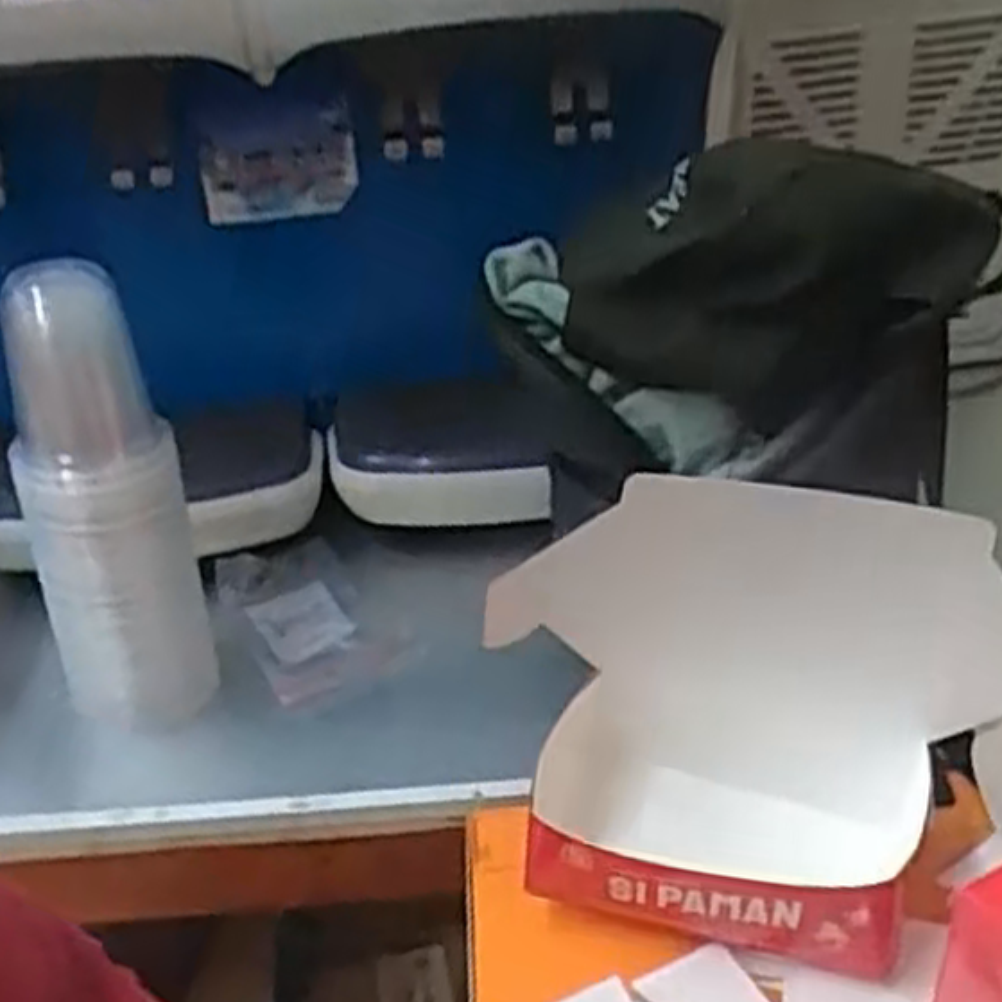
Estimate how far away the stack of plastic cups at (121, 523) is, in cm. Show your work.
Opposite edges: (47, 259), (163, 726)
Real size ~ 27.8 cm
Size in pixels = sqrt((163 - 47)**2 + (726 - 259)**2) = 481 px
Focal length ~ 1350 px
Depth = focal length * real size / size in pixels = 1350 * 27.8 / 481 = 78.0 cm
